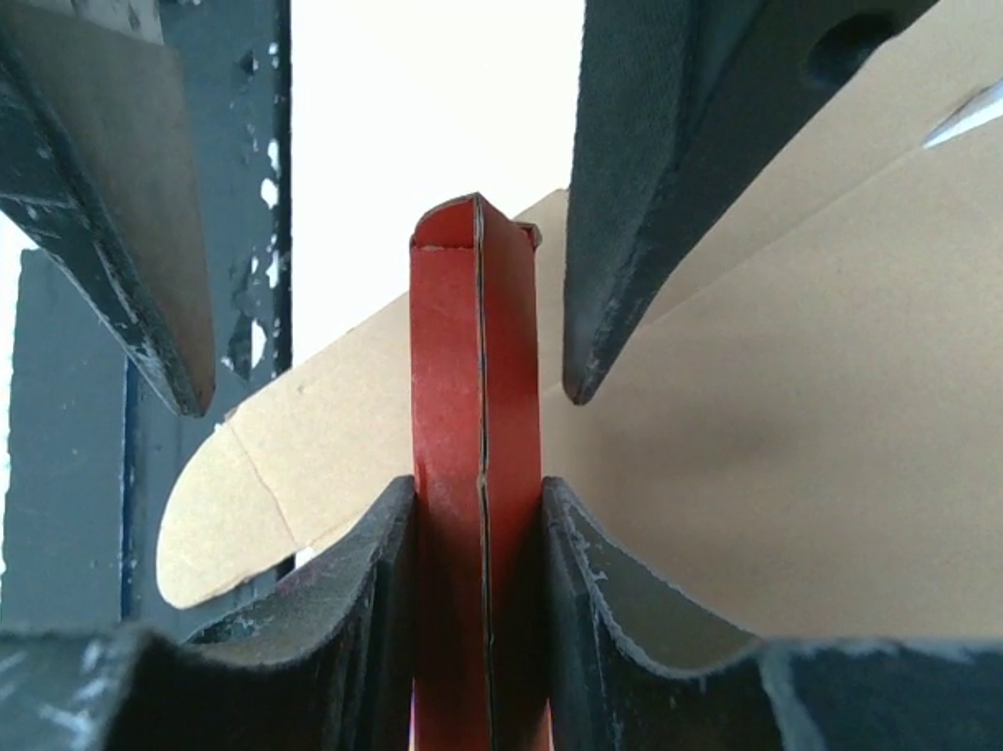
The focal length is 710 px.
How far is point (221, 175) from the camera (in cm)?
28.8
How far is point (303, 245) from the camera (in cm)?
27.8
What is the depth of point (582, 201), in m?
0.117
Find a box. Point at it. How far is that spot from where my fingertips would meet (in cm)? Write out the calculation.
Where the fingertips would meet: pixel (485, 497), depth ~ 14.9 cm
Box: pixel (477, 362), depth ~ 12.9 cm
Forward = object depth - fingertip depth = 12.9 - 14.9 = -2.0 cm
Right of the fingertips ~ -0.1 cm
Down from the fingertips ~ -2.7 cm
Distance = sqrt(forward**2 + right**2 + down**2) = sqrt((-2.0)**2 + (-0.1)**2 + (-2.7)**2) = 3.4 cm
